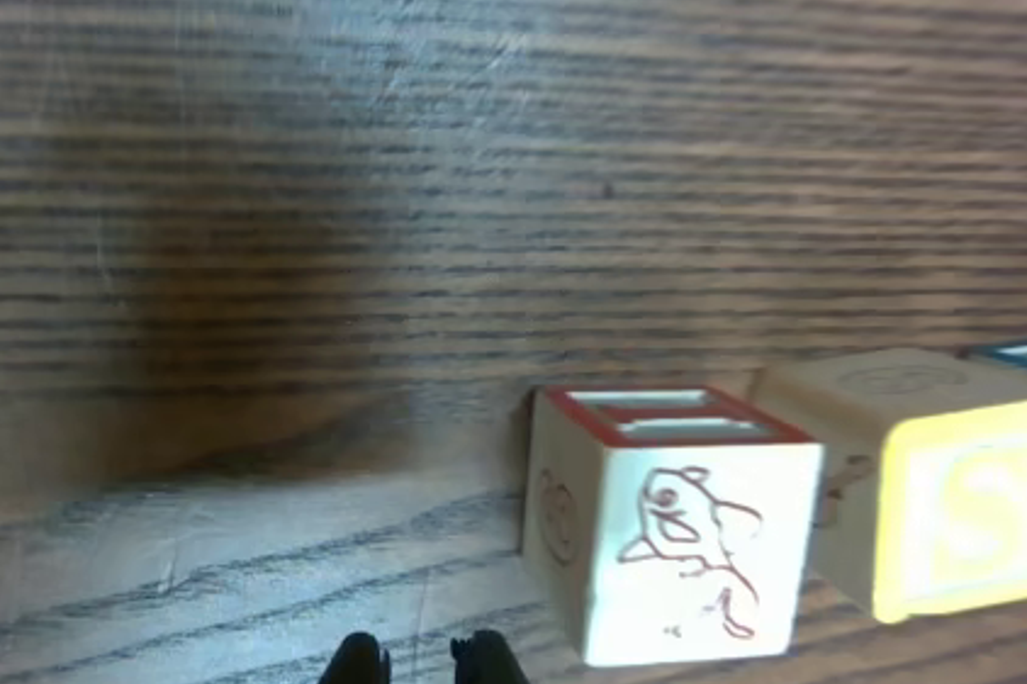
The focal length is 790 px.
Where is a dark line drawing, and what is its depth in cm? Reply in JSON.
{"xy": [687, 531], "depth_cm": 9.9}
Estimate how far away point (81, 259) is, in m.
0.107
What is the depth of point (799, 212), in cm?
12.2
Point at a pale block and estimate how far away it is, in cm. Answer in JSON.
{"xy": [670, 475], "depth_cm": 9.7}
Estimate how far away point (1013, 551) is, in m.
0.108
